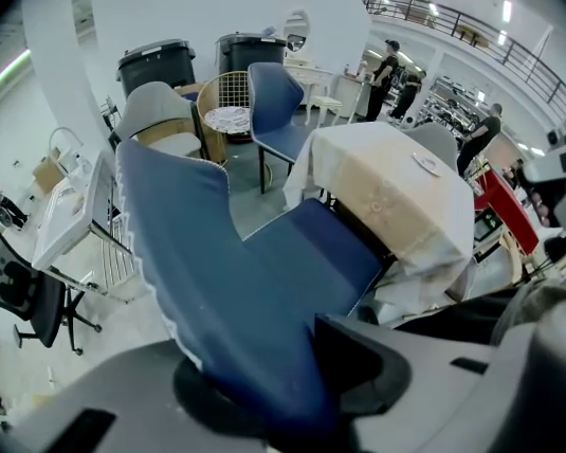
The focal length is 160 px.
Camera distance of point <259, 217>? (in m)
about 1.085 m

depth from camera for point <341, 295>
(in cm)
about 42.2 cm

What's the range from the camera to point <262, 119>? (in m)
about 0.812 m

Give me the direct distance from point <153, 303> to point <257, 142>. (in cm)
about 131.2 cm

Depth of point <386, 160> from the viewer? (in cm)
about 45.4 cm

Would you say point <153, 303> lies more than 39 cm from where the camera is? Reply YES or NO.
YES

